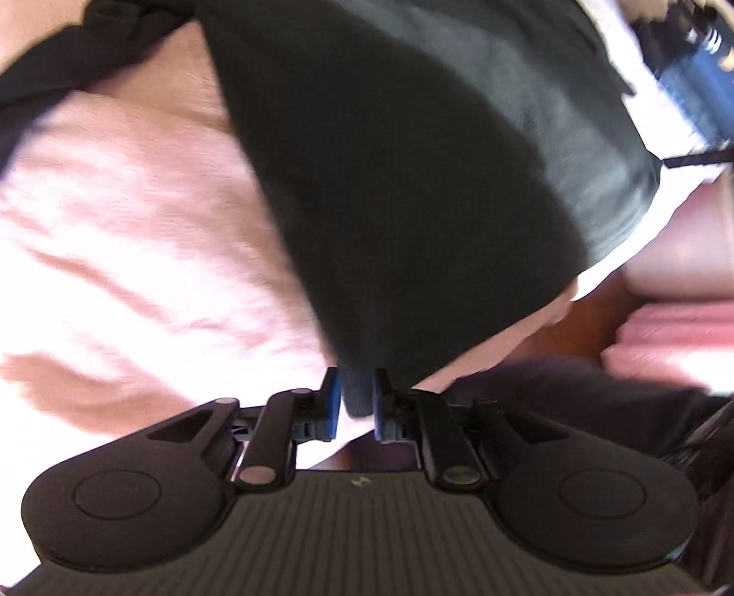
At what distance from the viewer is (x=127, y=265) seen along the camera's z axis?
0.615ft

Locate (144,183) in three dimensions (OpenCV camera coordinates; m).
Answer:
(-0.146, -0.075, 0.185)

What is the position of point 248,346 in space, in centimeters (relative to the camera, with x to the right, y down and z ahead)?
(-7.6, 3.1, 21.0)

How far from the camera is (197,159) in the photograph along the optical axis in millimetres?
193

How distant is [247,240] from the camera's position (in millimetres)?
201

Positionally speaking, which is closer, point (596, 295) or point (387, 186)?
point (387, 186)

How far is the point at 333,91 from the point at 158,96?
13.4 centimetres

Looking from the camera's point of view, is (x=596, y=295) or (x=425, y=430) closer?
(x=425, y=430)

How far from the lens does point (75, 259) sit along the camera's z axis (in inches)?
6.93

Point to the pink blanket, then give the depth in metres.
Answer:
(124, 218), 0.183 metres

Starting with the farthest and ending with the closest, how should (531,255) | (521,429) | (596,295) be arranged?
(596,295)
(531,255)
(521,429)

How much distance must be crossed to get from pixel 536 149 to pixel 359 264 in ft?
0.663

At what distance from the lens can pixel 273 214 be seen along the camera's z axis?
0.204 m

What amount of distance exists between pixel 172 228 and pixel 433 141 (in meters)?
0.193

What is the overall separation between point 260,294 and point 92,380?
14.7 cm

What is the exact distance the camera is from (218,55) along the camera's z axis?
0.200 metres

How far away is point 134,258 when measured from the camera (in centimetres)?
18.8

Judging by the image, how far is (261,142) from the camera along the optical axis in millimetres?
203
